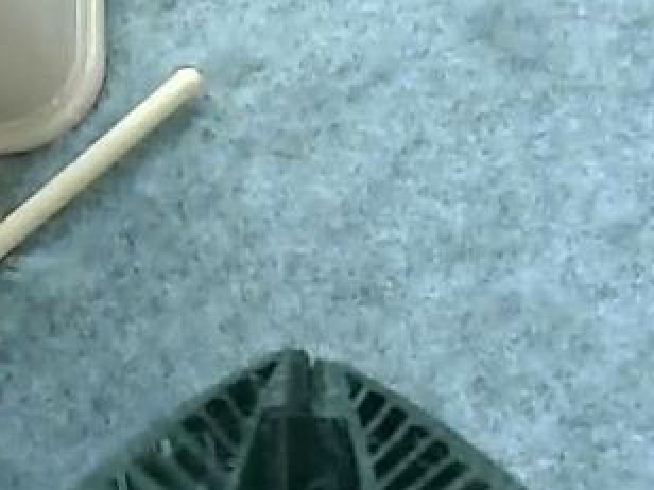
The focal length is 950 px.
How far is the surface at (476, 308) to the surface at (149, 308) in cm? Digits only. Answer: 6.4
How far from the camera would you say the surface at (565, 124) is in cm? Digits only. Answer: 18.8
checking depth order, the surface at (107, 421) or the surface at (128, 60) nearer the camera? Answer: surface at (107, 421)
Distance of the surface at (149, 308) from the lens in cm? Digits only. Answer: 18.9
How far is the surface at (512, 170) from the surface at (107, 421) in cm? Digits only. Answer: 9.1
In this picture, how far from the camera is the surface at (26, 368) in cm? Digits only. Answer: 19.0
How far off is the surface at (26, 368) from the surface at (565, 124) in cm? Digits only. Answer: 11.6
